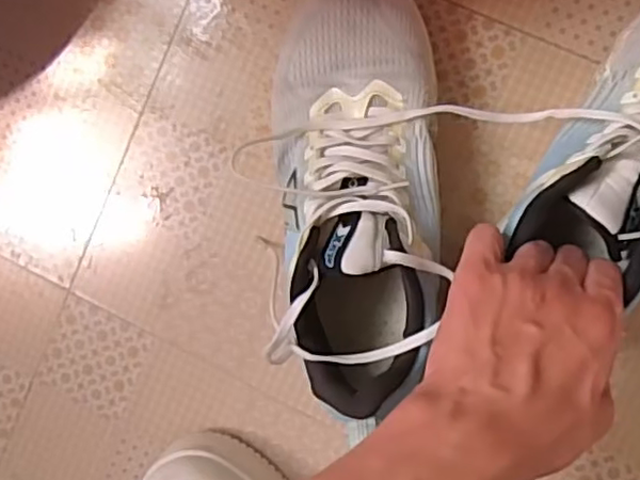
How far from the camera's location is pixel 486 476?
0.859ft

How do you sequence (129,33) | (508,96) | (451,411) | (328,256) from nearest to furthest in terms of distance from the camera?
(451,411), (328,256), (508,96), (129,33)

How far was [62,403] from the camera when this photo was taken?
515 millimetres

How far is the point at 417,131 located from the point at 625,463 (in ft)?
0.843

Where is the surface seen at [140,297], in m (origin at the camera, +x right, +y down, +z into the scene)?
(-0.129, 0.041, 0.498)

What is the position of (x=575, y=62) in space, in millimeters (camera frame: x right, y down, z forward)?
(166, -115, 420)

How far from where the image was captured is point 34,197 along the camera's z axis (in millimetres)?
505

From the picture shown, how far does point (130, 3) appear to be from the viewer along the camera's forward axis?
47.8 centimetres

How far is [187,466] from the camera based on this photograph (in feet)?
1.460

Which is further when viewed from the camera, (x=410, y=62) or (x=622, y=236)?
(x=410, y=62)

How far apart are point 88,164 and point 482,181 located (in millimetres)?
282

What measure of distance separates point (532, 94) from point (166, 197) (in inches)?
10.40

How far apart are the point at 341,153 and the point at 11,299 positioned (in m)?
0.290

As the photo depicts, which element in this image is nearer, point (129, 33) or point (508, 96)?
point (508, 96)

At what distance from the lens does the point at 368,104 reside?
39.5cm

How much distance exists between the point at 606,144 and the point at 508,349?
0.414ft

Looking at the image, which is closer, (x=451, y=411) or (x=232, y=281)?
(x=451, y=411)

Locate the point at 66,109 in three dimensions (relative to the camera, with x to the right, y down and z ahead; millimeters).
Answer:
(-183, -96, 495)

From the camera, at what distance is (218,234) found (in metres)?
0.482

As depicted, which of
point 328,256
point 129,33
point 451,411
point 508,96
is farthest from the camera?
point 129,33

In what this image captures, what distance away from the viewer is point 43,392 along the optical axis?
1.707ft

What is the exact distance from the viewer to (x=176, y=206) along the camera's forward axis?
1.597 feet

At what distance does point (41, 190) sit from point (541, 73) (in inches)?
14.36
